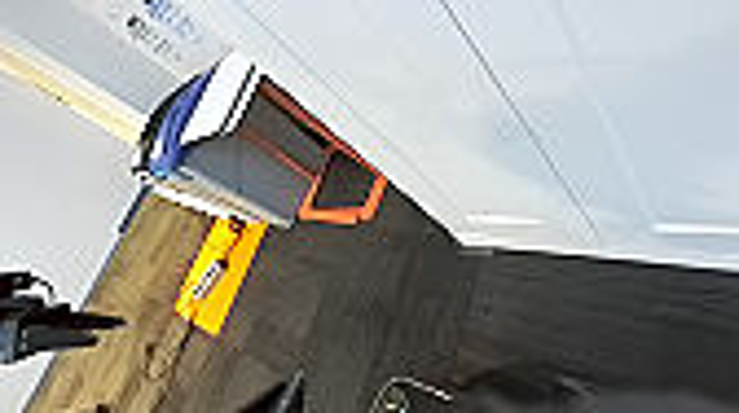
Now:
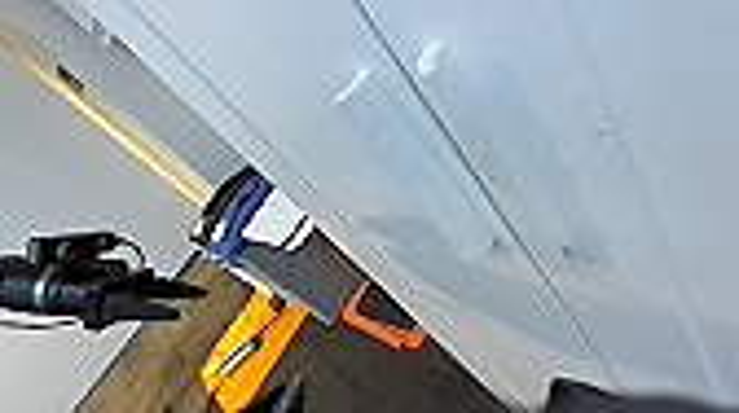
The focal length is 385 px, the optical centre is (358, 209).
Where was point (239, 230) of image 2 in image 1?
[178, 136]
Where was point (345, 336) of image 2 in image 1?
[304, 232]
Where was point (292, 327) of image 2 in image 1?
[254, 241]
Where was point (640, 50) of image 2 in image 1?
out of view
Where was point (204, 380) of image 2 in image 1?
[179, 311]
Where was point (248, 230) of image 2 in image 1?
[187, 133]
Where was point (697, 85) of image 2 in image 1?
out of view
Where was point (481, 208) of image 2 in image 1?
out of view
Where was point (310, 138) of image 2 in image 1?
out of view
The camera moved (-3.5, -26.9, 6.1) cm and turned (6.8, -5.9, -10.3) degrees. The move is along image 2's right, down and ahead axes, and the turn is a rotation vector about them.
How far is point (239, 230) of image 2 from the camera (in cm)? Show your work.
Same point in image 1: (178, 136)
Lens distortion: small
Corrected for the turn = (178, 136) rotated by (-6.8, 5.9, 10.3) degrees = (238, 159)
Parallax in y = 159 − 230 = -71 px
Pixels from centre = 159 − 209 = -50 px
Depth = (focal length × move down − pixels from centre × move ahead) ÷ parallax = (385 × (-26.9) − (-50) × 6.1) ÷ (-71) = (-10356.5 − (-305)) ÷ (-71) = -10051.5 ÷ (-71) = 141.6 cm
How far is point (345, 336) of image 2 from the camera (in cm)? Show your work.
Same point in image 1: (304, 232)
Lens distortion: small
Corrected for the turn = (304, 232) rotated by (-6.8, 5.9, 10.3) degrees = (336, 271)
Parallax in y = 271 − 336 = -65 px
Pixels from centre = 271 − 209 = 62 px
Depth = (focal length × move down − pixels from centre × move ahead) ÷ parallax = (385 × (-26.9) − 62 × 6.1) ÷ (-65) = (-10356.5 − 378.2) ÷ (-65) = -10734.7 ÷ (-65) = 165.1 cm
